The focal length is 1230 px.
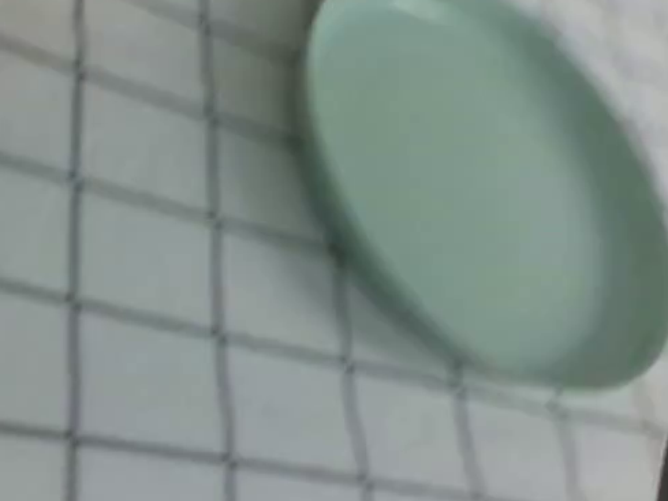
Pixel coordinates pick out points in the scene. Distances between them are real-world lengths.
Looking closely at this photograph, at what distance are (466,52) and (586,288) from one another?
10.5 centimetres

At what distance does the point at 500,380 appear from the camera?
43.0 centimetres

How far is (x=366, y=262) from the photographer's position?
0.393m

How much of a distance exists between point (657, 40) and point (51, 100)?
384 mm

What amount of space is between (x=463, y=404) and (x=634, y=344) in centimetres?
8.9

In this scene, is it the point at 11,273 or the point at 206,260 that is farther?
the point at 206,260

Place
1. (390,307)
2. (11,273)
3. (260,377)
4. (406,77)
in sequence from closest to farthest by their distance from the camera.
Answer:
(11,273) → (260,377) → (390,307) → (406,77)

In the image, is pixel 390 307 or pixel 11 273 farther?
pixel 390 307

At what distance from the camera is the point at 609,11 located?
2.002 ft

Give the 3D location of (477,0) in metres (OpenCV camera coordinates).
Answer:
(0.059, -0.103, 0.510)

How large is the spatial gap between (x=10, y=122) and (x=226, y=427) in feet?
0.336

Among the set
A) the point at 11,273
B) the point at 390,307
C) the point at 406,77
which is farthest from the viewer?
the point at 406,77

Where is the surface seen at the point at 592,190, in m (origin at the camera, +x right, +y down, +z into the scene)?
(0.106, -0.025, 0.515)

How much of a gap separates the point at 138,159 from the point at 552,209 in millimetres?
200

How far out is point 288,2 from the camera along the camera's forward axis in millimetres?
434

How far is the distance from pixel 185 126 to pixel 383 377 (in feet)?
0.330

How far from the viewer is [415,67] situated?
468 mm

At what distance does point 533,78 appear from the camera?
525 millimetres

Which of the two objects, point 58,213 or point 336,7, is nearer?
point 58,213

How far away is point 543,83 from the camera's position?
0.526m

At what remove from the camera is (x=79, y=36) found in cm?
35.9

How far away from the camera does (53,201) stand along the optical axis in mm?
329

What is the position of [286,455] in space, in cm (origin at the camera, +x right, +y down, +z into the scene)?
(-1.4, 5.8, 35.1)
